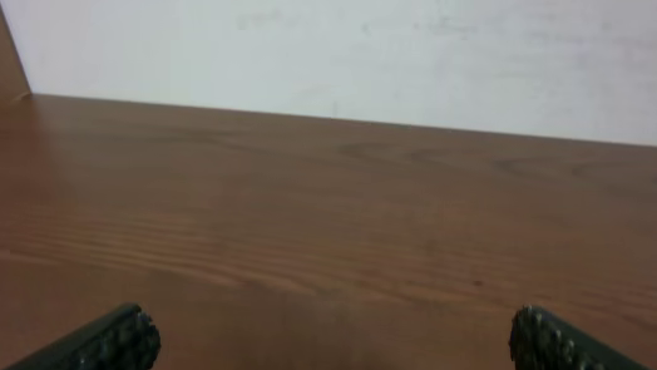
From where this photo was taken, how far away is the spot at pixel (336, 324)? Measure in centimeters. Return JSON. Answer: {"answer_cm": 29.2}
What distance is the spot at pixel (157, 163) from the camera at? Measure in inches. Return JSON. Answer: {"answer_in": 18.8}
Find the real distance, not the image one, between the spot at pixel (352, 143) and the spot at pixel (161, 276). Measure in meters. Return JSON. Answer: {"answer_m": 0.300}
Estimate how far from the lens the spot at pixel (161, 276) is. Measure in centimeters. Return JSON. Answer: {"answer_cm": 32.6}
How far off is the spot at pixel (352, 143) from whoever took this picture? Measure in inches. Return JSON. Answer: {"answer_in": 21.3}
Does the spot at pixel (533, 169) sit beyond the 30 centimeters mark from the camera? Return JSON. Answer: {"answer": true}
